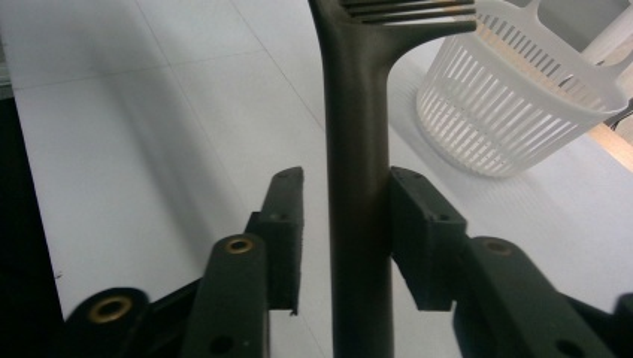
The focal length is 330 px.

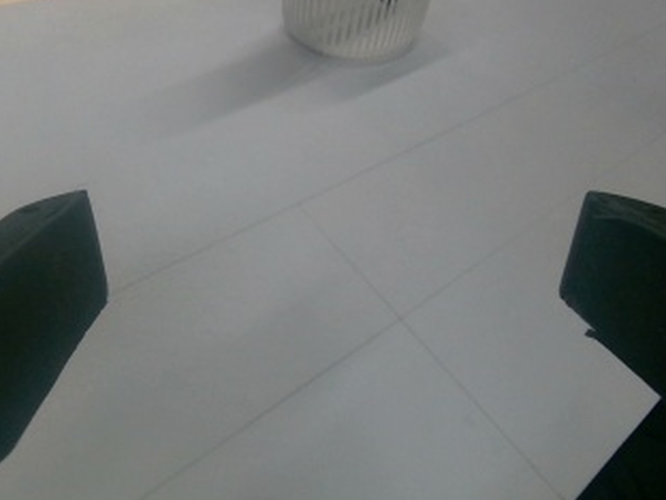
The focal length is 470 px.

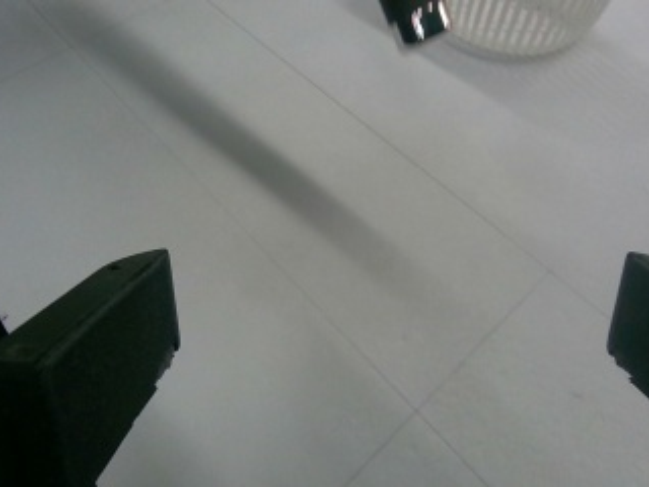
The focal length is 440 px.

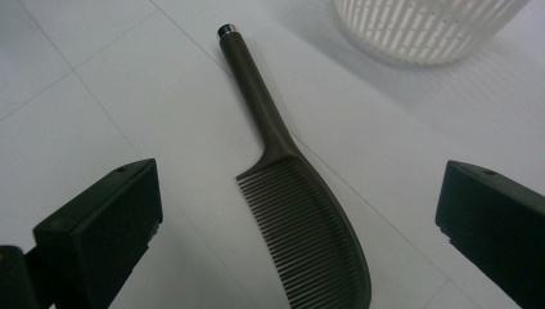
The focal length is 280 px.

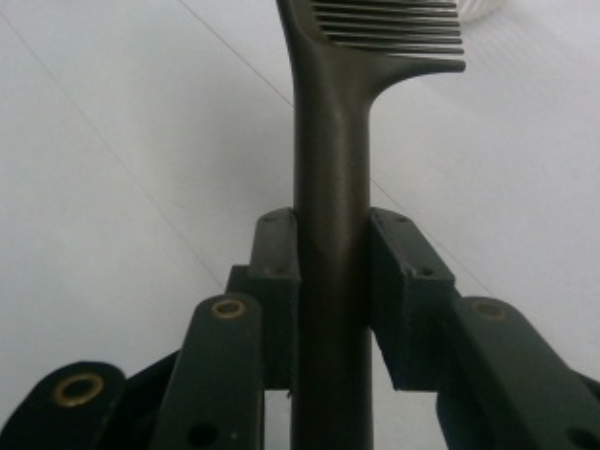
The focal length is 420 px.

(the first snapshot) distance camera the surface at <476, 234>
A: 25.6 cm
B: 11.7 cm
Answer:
A
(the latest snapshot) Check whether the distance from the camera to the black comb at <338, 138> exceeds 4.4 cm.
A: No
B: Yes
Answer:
B
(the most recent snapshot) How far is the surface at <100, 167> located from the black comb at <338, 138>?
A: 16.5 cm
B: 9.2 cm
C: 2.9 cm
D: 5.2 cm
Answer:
A
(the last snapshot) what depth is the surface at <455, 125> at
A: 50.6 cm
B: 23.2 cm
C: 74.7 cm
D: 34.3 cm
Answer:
B
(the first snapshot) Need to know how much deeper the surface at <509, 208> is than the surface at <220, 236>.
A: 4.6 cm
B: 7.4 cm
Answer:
B
